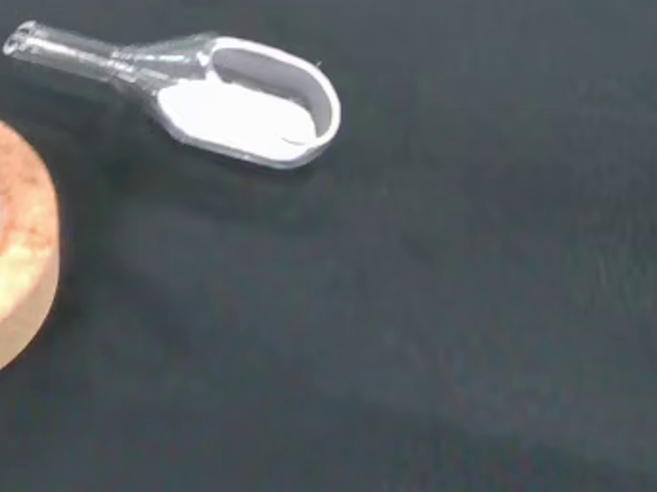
Find how much deeper the point at (562, 100) is than the point at (477, 437) in this image. A rough figure will do.
Around 7 centimeters
Depth reading at the point at (29, 284)? A rough figure will do.
Around 30 centimeters
The point at (313, 468) is how far from the camera? A rough figure will do.
Around 32 centimeters
Guess how far the point at (79, 223) is from the lens. A rough figure will do.
Around 35 centimeters
Depth to the point at (83, 334), please. A rough figure will do.
Around 33 centimeters
How far from the camera would you say the point at (627, 445) is? A rough figure will do.
Around 35 centimeters
